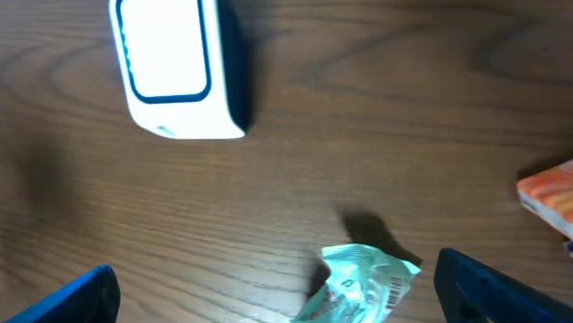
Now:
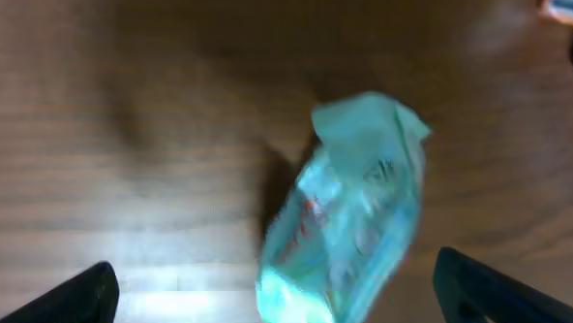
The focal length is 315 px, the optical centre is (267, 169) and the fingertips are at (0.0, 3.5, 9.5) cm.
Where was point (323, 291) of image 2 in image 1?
out of view
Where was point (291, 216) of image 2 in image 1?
[319, 299]
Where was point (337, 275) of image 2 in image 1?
out of view
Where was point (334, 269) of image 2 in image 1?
out of view
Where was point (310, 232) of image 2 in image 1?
[325, 310]
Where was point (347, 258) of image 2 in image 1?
out of view
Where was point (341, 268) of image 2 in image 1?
out of view
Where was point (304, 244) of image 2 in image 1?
[321, 315]
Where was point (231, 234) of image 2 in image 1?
[290, 300]
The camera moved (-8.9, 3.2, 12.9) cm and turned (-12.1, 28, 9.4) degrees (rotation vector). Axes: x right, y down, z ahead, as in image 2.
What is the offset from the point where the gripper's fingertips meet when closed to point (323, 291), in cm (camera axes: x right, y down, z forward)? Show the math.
In image 1: out of view, so can't triangulate
Depth ~ 12.5 cm
Right of the camera = (x - centre x) * depth / focal length = (323 - 267) * 12.5 / 315 = 2.2 cm
Down from the camera = (y - centre y) * depth / focal length = (291 - 169) * 12.5 / 315 = 4.8 cm
Offset = (right, down, depth) - fingertips = (2.2, 4.8, 12.5) - (0.0, 3.5, 9.5) = (2.2, 1.3, 3.0) cm
Between the fingers? no
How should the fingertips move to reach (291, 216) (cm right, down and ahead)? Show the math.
In image 1: (319, 299)
Lens distortion: small
Corrected for the turn = (319, 299) rotated by (12.1, -28, -9.4) degrees = (178, 231)
Shift in x = 178 - 291 = -113 px
Pixels from centre = 178 - 267 = -89 px
Depth = (focal length * move right - pixels from centre * move ahead) / shift = (315 * (-8.9) - (-89) * 12.9) / (-113) = (-2803.5 - (-1148.1)) / (-113) = -1655.4 / (-113) = 14.6 cm
Right of the camera = (x - centre x) * depth / focal length = (291 - 267) * 14.6 / 315 = 1.1 cm
Down from the camera = (y - centre y) * depth / focal length = (216 - 169) * 14.6 / 315 = 2.2 cm
Offset = (right, down, depth) - fingertips = (1.1, 2.2, 14.6) - (0.0, 3.5, 9.5) = (1.1, -1.3, 5.1) cm
Between the fingers? no
